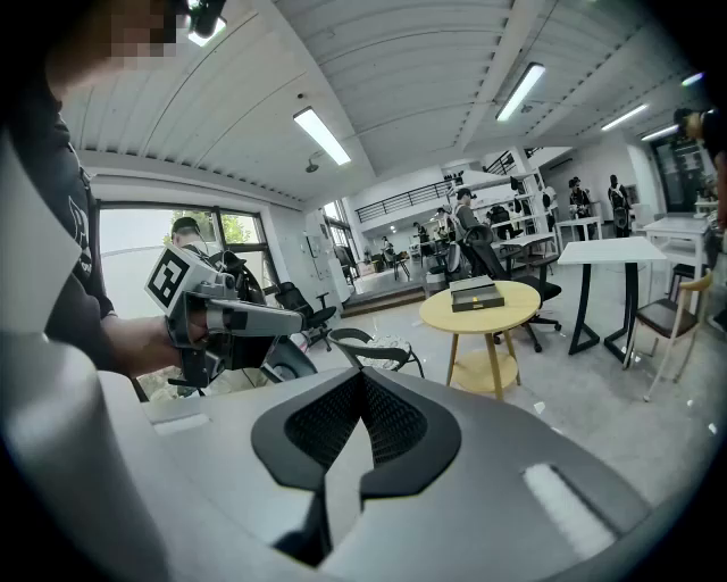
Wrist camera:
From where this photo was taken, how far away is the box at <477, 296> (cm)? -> 81.5 centimetres.
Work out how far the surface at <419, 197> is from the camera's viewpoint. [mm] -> 5419 millimetres.
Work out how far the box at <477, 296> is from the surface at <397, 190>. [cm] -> 568.2 centimetres.
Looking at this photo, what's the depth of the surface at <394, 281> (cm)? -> 457.2 centimetres.
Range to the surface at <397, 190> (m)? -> 5.400 metres.
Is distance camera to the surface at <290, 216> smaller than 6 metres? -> Yes.
